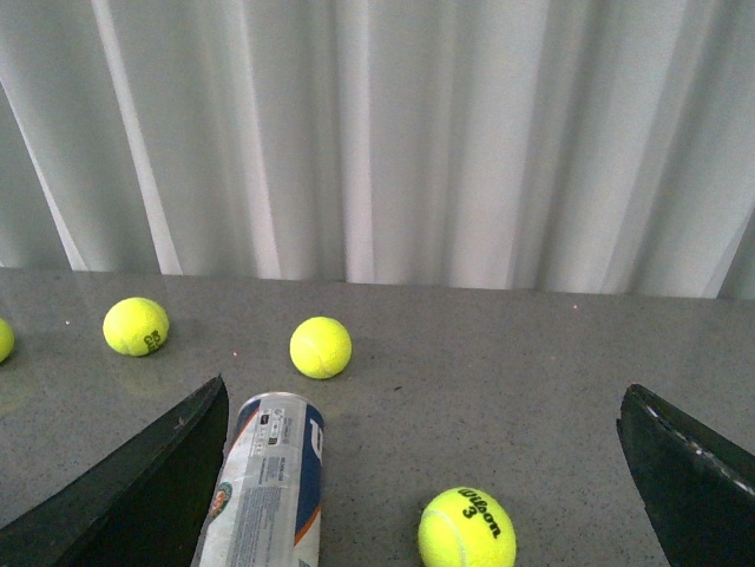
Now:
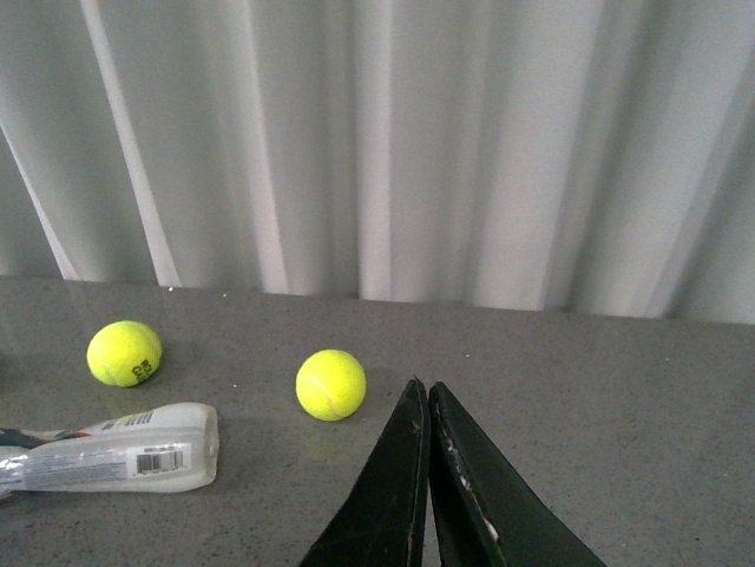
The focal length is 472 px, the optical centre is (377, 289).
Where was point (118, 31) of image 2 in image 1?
[129, 42]
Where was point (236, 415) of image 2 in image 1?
[237, 377]
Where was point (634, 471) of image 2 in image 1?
[583, 413]
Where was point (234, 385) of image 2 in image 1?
[234, 354]
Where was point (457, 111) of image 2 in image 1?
[428, 110]
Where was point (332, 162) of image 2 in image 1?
[319, 157]
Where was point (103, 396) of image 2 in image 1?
[117, 364]
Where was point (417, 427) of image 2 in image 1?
on the gripper
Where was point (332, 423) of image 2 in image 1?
[322, 381]
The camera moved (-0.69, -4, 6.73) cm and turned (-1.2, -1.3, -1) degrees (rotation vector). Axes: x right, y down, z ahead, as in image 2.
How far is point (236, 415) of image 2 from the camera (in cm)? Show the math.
Same point in image 1: (237, 377)
Lens distortion: small
Without the rotation = (237, 377) rotated by (1.2, 1.3, 1) degrees = (248, 364)
Shift in y = 364 - 415 = -51 px
Pixels from centre = 364 - 289 = 75 px
Depth = (focal length · move down - pixels from centre · move ahead) / shift = (472 · (-4) - 75 · 6.73) / (-51) = (-1888 - 504.75) / (-51) = -2392.75 / (-51) = 46.9 cm
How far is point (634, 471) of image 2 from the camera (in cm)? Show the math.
Same point in image 1: (583, 413)
Lens distortion: small
Without the rotation = (583, 413) rotated by (1.2, 1.3, 1) degrees = (593, 407)
Shift in y = 407 - 471 = -64 px
Pixels from centre = 407 - 289 = 118 px
Depth = (focal length · move down - pixels from centre · move ahead) / shift = (472 · (-4) - 118 · 6.73) / (-64) = (-1888 - 794.14) / (-64) = -2682.14 / (-64) = 41.9 cm
